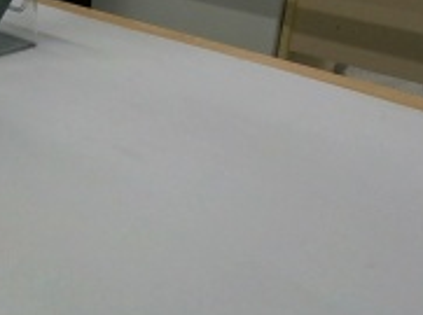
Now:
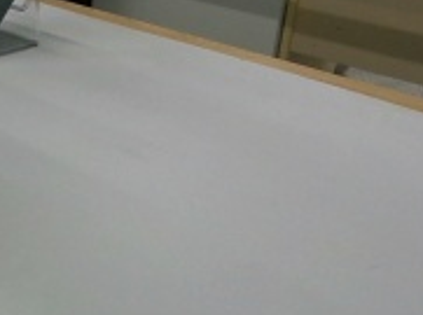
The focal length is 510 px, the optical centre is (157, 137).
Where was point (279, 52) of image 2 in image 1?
[278, 52]
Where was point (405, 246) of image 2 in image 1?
[404, 244]
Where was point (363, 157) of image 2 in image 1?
[362, 156]
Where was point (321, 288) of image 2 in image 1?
[320, 287]
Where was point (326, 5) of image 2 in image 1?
[324, 5]
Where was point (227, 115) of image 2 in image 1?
[226, 115]
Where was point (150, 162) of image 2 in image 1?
[149, 162]
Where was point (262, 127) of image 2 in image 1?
[261, 126]
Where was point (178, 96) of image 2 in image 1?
[177, 96]
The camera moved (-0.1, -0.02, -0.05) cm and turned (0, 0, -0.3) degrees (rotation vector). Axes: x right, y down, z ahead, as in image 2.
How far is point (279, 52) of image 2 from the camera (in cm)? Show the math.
In image 1: (278, 52)
Lens distortion: small
Corrected for the turn = (278, 52) rotated by (0, 0, 0.3) degrees = (278, 53)
Shift in x = 278 − 279 = -1 px, too small to triangulate
Estimated depth ≈ 155.3 cm
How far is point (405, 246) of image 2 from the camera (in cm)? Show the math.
In image 1: (404, 244)
Lens distortion: small
Corrected for the turn = (404, 244) rotated by (0, 0, 0.3) degrees = (403, 245)
Shift in x = 403 − 405 = -2 px, too small to triangulate
Estimated depth ≈ 24.9 cm
